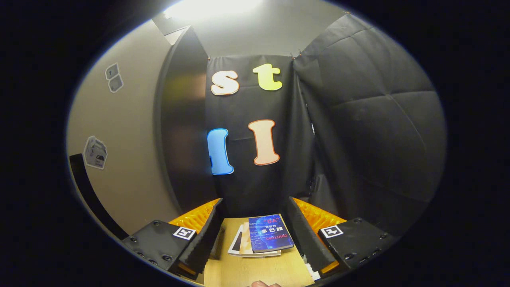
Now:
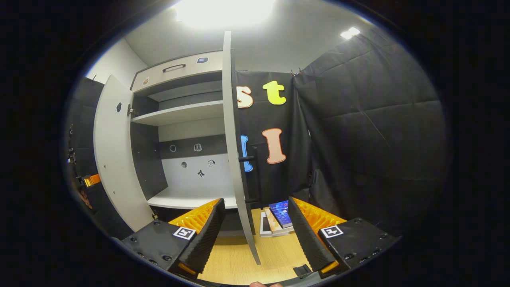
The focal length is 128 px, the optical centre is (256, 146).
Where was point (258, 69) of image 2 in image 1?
[249, 53]
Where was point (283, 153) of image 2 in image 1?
[276, 152]
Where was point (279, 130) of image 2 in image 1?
[271, 123]
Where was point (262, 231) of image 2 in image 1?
[231, 250]
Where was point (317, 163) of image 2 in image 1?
[320, 167]
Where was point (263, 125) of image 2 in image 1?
[250, 116]
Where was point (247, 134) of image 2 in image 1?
[228, 128]
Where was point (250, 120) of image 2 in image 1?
[234, 109]
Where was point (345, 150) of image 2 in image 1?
[359, 154]
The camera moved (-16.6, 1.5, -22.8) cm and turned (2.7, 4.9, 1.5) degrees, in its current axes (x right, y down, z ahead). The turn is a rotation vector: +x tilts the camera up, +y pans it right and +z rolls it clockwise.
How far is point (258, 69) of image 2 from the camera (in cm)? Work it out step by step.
Same point in image 1: (249, 53)
Lens distortion: too large to triangulate
Depth by eye ~ 104.8 cm
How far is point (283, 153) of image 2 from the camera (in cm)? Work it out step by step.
Same point in image 1: (276, 152)
Lens distortion: small
With the camera's turn undone = (276, 152) rotated by (-2.7, -4.9, -1.5) degrees = (265, 158)
Shift in x = 265 - 283 = -18 px
Pixels from centre = 265 - 256 = 9 px
Depth = (focal length * move right - pixels from centre * move ahead) / shift = (128 * (-16.6) - 9 * (-22.8)) / (-18) = (-2124.8 - (-205.2)) / (-18) = -1919.6 / (-18) = 106.6 cm
